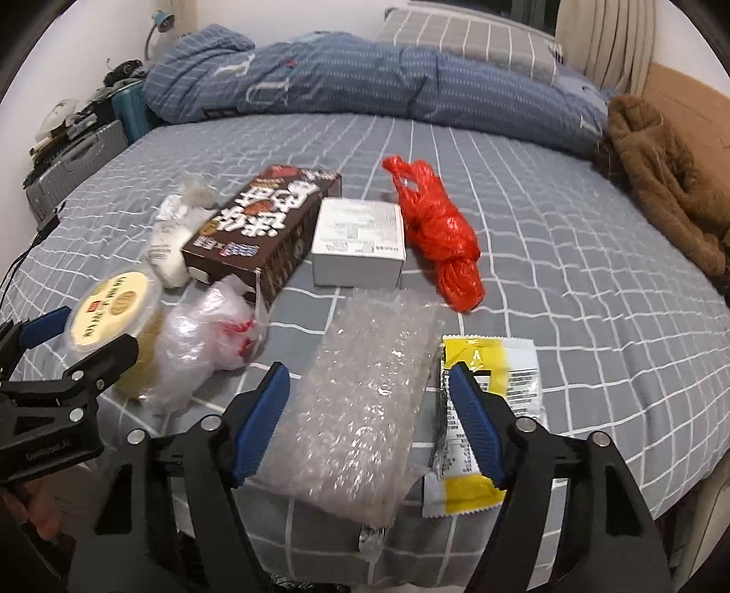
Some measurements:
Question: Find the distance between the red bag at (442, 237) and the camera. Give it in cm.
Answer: It's about 21.2 centimetres away.

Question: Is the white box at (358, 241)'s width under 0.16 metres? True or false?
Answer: true

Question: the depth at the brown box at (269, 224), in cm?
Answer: Looks like 21.2 centimetres.

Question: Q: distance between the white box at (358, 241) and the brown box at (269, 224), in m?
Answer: 0.074 metres

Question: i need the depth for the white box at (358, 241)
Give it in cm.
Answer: Somewhere near 21.4 centimetres.

